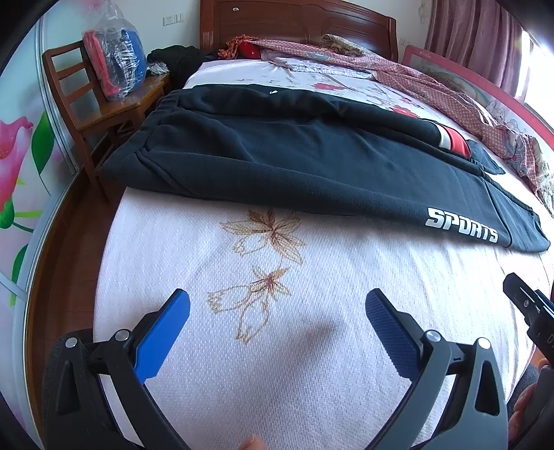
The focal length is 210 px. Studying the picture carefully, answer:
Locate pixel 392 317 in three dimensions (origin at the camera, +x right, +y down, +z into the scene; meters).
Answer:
(0.053, 0.038, 0.081)

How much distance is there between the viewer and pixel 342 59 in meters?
0.854

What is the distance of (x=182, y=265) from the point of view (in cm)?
16.0

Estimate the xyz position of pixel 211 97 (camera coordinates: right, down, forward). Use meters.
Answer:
(-0.120, -0.259, 0.335)

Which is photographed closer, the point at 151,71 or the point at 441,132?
the point at 441,132

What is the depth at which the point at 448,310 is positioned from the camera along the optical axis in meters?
0.142

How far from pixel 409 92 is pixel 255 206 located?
1.048m

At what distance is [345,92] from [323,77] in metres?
0.216

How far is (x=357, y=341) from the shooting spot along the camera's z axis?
0.131 m

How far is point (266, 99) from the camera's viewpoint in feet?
1.018

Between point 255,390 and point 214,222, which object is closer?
point 255,390

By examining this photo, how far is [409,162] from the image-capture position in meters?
0.272

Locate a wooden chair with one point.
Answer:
[86, 93]

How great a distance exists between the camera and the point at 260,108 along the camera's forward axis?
1.040 feet

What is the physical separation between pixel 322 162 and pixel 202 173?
0.141 meters

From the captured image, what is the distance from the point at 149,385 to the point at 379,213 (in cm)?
23.6

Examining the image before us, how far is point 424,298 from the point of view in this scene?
150 millimetres

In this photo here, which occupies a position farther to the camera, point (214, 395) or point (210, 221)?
point (210, 221)
